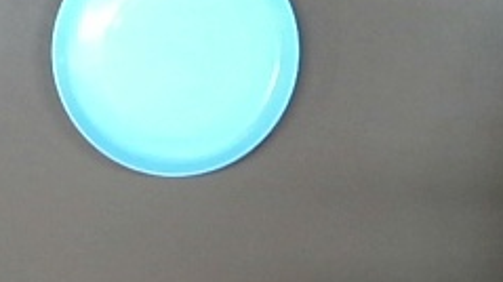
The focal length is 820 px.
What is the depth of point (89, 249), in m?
0.653
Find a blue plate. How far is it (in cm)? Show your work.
Position in the image: (175, 38)
Endpoints: (53, 52), (297, 52)
Span in the image = 297 - 53 = 244 px
True span ≈ 18.4 cm
Distance = focal length * true span / span in the image = 820 * 18.4 / 244 = 61.8 cm
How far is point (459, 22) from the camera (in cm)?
61.7
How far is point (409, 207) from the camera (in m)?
0.637
